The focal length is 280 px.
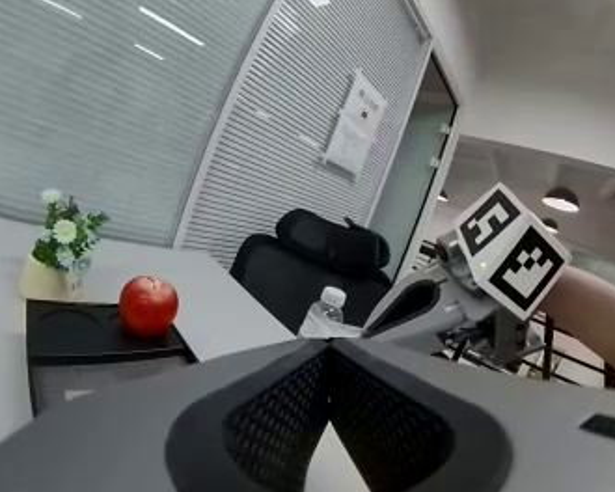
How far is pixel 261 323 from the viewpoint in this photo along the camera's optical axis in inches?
27.18

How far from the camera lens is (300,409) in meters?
0.09

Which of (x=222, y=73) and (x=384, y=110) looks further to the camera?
(x=384, y=110)

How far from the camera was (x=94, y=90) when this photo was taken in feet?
1.94

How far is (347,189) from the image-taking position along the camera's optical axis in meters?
1.47

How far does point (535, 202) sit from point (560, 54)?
3200 mm

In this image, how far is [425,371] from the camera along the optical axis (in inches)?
3.27

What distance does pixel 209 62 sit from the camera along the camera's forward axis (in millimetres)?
758

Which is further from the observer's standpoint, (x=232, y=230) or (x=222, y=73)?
(x=232, y=230)

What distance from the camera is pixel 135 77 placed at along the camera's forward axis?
2.116 feet

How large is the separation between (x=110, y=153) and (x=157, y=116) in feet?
0.58

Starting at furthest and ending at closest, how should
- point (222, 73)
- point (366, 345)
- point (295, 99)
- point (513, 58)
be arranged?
1. point (513, 58)
2. point (295, 99)
3. point (222, 73)
4. point (366, 345)

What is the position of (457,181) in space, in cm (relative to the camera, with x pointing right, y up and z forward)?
(262.1, 106.6, 441.3)

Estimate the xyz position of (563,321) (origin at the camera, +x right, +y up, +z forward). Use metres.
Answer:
(0.230, -0.080, 0.201)

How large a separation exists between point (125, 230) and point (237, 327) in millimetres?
503

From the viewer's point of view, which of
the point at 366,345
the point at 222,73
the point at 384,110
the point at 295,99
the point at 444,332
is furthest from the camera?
the point at 384,110

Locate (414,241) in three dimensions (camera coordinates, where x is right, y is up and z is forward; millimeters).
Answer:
(928, 24, 2350)

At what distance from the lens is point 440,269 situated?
0.26 m

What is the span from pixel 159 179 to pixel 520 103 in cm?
273.9

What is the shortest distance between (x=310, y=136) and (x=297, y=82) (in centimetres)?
24.4

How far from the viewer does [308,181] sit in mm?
1259

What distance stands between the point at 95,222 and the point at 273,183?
737 millimetres

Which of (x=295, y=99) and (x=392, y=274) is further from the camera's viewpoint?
(x=392, y=274)
